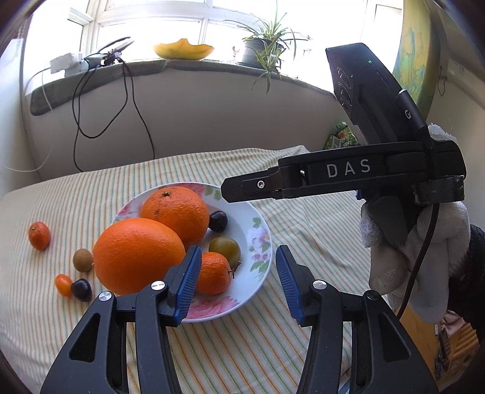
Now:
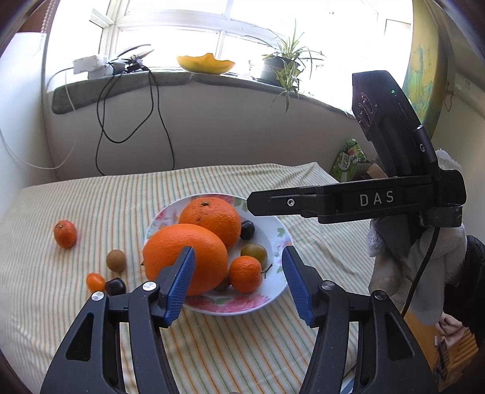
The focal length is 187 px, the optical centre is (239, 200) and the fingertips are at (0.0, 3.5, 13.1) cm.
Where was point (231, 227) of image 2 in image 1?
[193, 219]
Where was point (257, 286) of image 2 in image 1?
[224, 287]
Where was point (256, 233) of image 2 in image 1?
[229, 225]
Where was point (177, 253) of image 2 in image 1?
[120, 253]
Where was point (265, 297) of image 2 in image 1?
[234, 301]
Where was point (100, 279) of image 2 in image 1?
[67, 280]
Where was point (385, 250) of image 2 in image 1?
[382, 239]
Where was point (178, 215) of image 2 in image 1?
[141, 209]
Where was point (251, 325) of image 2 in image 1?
[222, 331]
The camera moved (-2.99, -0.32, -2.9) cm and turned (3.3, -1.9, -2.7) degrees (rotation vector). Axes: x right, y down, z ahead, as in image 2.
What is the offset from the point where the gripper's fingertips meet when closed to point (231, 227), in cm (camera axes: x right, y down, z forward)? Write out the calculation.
Same point in image 1: (193, 219)
Lens distortion: small
Corrected for the turn = (193, 219) rotated by (-3.3, 1.9, 2.7) degrees = (198, 228)
Shift in x = 198 - 231 = -33 px
Pixels from centre = 198 - 239 = -41 px
Depth = (focal length * move right - pixels from centre * move ahead) / shift = (187 * (-2.99) - (-41) * (-2.9)) / (-33) = (-559.13 - 118.9) / (-33) = -678.03 / (-33) = 20.5 cm
Right of the camera = (x - centre x) * depth / focal length = (231 - 239) * 20.5 / 187 = -0.9 cm
Down from the camera = (y - centre y) * depth / focal length = (227 - 200) * 20.5 / 187 = 3.0 cm
Offset = (right, down, depth) - fingertips = (-0.9, 3.0, 20.5) - (0.0, 3.5, 13.1) = (-0.9, -0.5, 7.4) cm
Is that point where the fingertips would close? no
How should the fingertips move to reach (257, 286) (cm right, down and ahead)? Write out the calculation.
Same point in image 1: (224, 287)
Lens distortion: too large to triangulate
Depth by eye ≈ 17.3 cm
Right of the camera ≈ 1.8 cm
Down from the camera ≈ 8.6 cm
Offset = (right, down, depth) - fingertips = (1.8, 8.6, 17.3) - (0.0, 3.5, 13.1) = (1.8, 5.1, 4.2) cm
Is that point where the fingertips would close? no
